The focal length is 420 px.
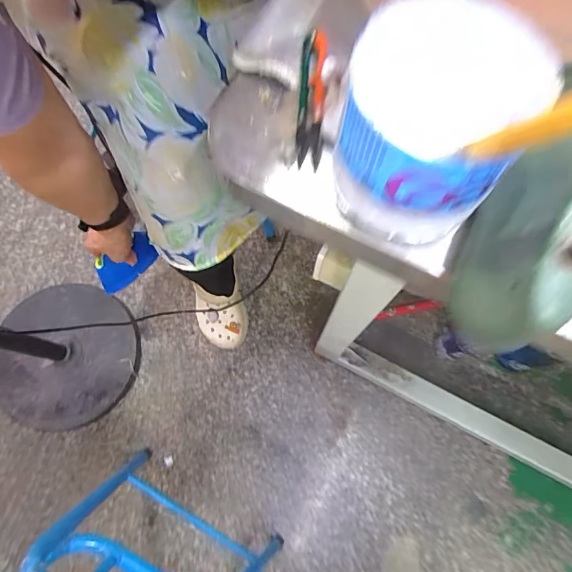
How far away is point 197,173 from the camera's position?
442 mm

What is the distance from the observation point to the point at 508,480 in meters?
0.903

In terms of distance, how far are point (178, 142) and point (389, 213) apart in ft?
0.824

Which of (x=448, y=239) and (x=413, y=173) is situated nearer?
(x=413, y=173)

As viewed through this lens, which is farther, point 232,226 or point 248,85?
point 232,226

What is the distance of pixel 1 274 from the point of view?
1.048 metres

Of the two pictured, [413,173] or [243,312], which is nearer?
[413,173]

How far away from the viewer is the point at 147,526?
2.886ft

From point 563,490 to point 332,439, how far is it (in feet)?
1.632

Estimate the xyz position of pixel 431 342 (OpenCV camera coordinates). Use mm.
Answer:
(335, 131, 978)

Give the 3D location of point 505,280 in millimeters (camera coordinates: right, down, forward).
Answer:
(116, -3, 224)

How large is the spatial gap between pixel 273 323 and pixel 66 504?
57.4cm

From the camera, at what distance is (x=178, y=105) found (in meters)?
0.422

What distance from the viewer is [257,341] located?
3.244 feet

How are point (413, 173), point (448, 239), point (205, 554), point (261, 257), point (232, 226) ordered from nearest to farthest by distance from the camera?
point (413, 173)
point (448, 239)
point (232, 226)
point (205, 554)
point (261, 257)

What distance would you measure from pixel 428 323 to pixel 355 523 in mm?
468

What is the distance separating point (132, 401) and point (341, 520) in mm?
520

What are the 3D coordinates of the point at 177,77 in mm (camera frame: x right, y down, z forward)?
(-107, -206, 419)

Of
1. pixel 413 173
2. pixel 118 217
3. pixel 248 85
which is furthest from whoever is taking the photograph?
pixel 118 217

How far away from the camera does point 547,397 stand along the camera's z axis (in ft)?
3.110

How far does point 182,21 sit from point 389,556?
97.9 centimetres

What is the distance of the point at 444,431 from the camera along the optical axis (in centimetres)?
94.0

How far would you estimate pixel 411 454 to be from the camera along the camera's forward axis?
0.921 m
